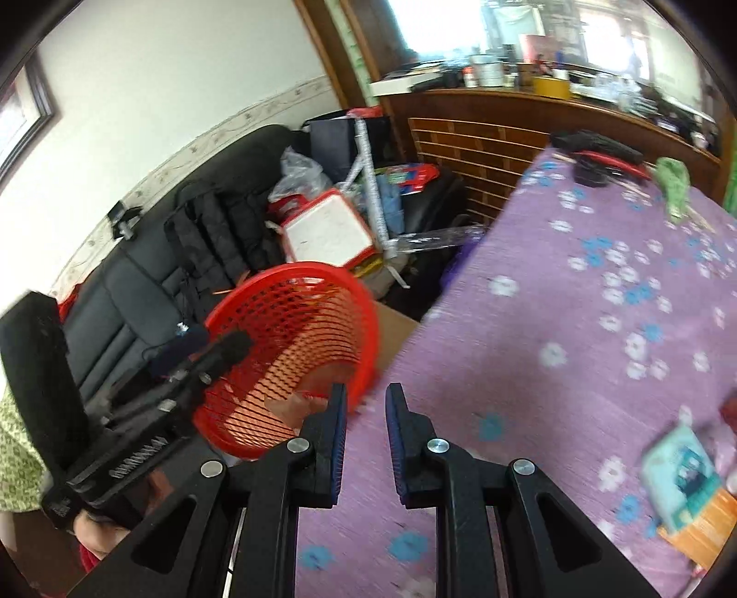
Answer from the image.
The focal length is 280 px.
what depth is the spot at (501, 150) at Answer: around 68.5 cm
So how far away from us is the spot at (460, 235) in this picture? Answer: around 72.4 cm
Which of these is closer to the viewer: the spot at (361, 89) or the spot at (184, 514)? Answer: the spot at (184, 514)
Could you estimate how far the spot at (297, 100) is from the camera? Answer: around 108.8 cm
